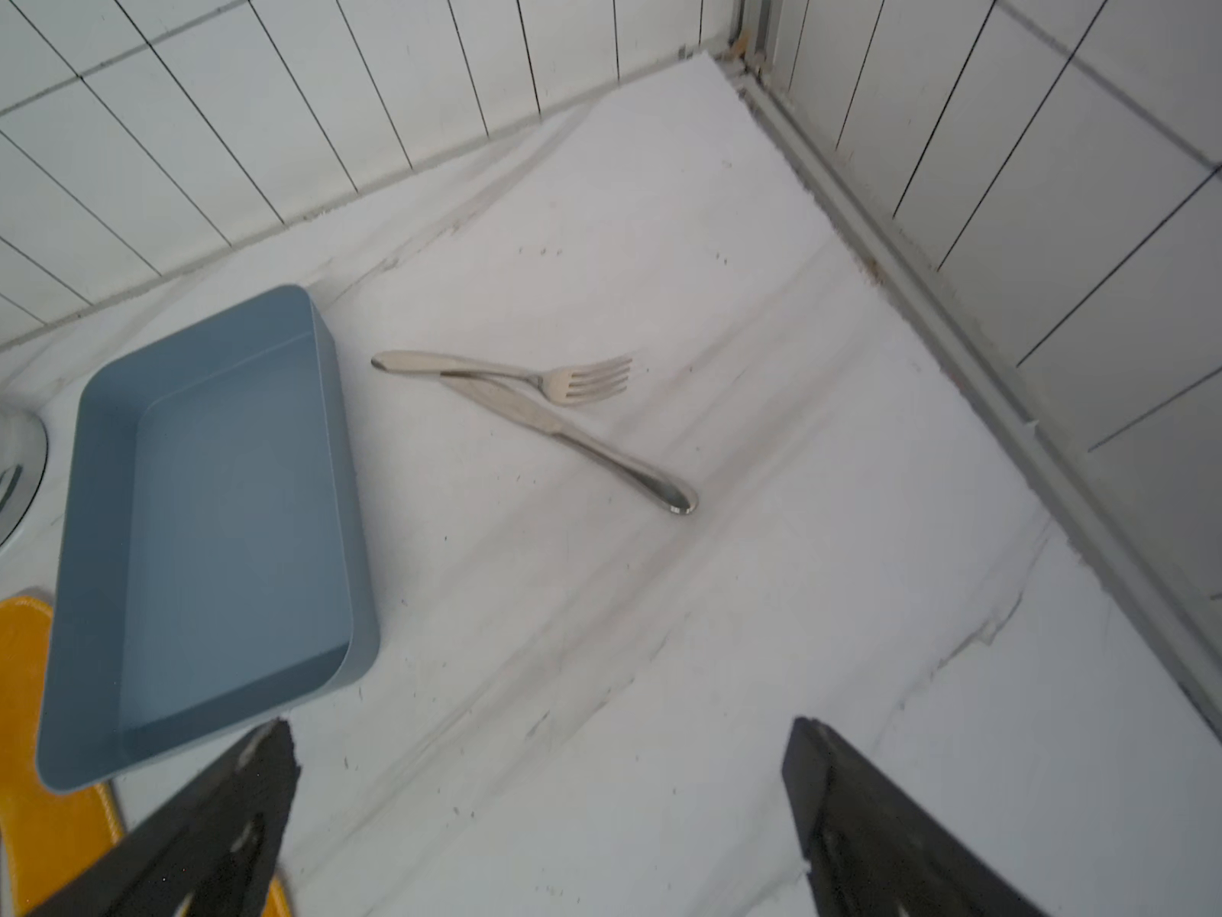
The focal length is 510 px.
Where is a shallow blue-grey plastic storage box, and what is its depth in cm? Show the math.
Pixel: (213, 609)
Endpoints: (154, 342), (212, 732)
Apparent size = √((212 − 154)² + (732 − 342)²) = 394 px
Physical size ≈ 25.9 cm
Depth = focal length × physical size ÷ apparent size = 510 × 25.9 ÷ 394 = 33.5 cm
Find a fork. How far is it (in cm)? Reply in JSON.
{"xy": [570, 387], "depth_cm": 33.8}
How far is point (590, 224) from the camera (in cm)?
39.9
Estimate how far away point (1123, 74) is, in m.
0.24
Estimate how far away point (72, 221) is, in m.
0.44
